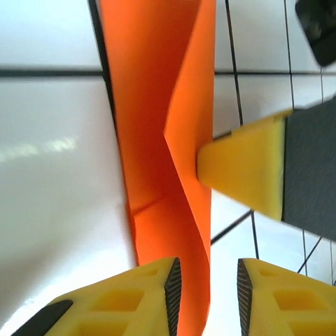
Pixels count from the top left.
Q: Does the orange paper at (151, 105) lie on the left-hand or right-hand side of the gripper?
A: Going by the photo, left.
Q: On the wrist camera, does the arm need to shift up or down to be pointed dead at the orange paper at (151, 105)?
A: Go up.
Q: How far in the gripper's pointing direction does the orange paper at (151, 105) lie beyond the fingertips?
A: 6.0 cm from the fingertips.
